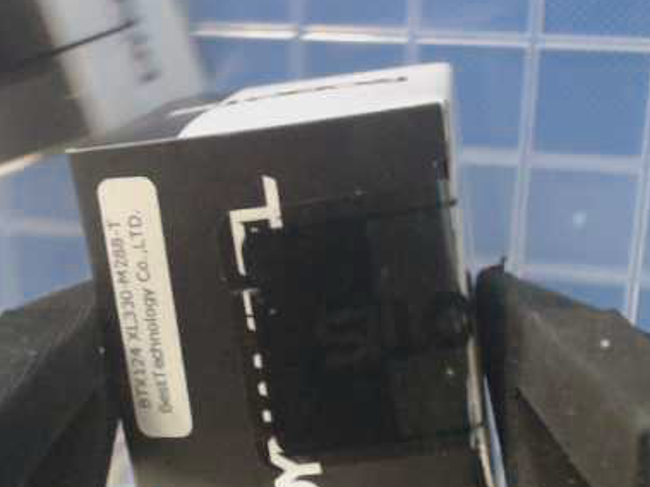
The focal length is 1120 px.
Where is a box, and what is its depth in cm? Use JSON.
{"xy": [297, 324], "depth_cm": 12.3}
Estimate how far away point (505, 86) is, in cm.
21.2
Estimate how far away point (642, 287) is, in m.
0.218
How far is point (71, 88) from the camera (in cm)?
18.6
